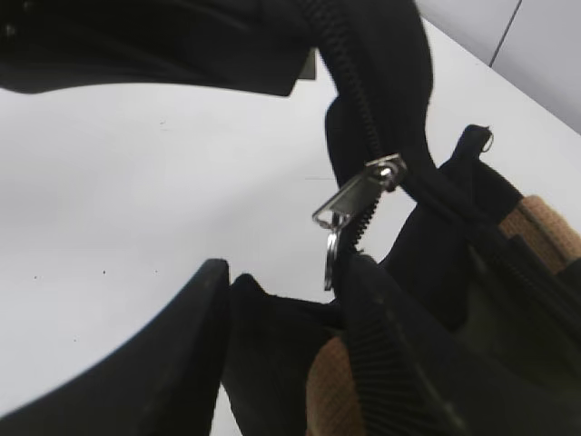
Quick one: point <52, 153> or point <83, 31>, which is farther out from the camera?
Point <52, 153>.
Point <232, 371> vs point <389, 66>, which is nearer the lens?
Point <389, 66>.
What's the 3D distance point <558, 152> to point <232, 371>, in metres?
0.351 meters.
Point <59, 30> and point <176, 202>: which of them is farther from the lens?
Point <176, 202>.
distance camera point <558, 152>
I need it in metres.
0.372 meters.
